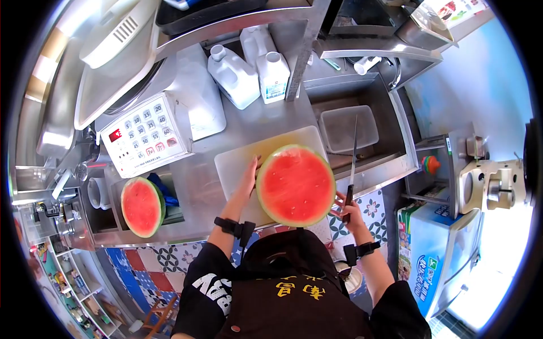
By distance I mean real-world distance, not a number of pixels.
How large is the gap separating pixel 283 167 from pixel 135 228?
656 mm

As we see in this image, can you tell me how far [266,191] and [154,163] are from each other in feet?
0.99

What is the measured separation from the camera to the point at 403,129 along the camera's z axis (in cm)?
63.0

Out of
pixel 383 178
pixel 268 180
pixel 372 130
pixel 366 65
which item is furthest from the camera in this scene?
pixel 372 130

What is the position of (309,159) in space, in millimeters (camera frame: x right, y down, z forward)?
(104, -9, 501)

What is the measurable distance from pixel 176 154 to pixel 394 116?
86.6 centimetres

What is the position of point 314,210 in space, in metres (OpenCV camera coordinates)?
(0.116, 0.136, 0.479)

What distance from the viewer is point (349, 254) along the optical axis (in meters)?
0.42

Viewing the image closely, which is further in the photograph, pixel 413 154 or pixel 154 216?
pixel 413 154

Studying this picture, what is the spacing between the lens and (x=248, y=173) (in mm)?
441

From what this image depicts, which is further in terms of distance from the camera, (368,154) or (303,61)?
(368,154)

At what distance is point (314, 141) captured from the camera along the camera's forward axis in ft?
1.98

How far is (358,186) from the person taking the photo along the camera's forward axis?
0.62m

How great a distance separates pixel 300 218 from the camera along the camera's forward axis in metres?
0.47

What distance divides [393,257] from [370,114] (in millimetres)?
1659

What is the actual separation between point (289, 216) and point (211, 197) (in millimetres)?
320

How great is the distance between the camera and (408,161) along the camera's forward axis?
0.63 metres

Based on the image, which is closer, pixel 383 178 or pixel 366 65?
pixel 366 65

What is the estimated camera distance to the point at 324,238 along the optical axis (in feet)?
4.66

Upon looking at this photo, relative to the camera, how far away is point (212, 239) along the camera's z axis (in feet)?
1.19

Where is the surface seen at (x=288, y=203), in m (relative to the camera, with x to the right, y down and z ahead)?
(0.041, 0.114, 0.477)

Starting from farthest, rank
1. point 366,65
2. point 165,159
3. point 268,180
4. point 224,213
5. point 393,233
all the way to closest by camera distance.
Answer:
point 393,233 → point 366,65 → point 268,180 → point 224,213 → point 165,159

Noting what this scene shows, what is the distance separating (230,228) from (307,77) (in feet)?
2.06
